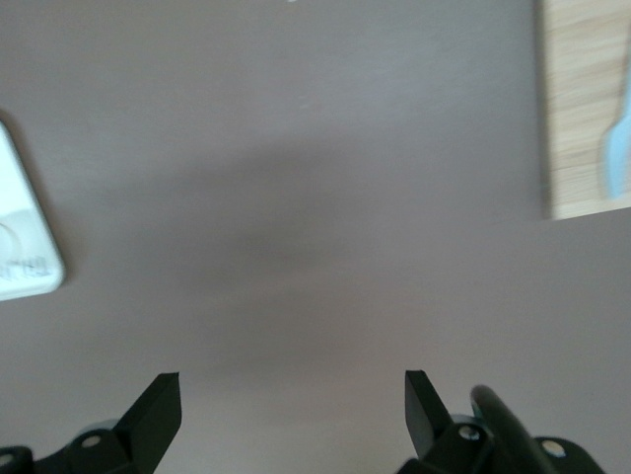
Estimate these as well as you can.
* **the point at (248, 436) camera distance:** 52.7 cm.
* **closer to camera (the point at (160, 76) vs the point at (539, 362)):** The point at (160, 76).
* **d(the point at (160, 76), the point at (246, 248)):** 20.3 cm.
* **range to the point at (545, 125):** 38.3 cm.
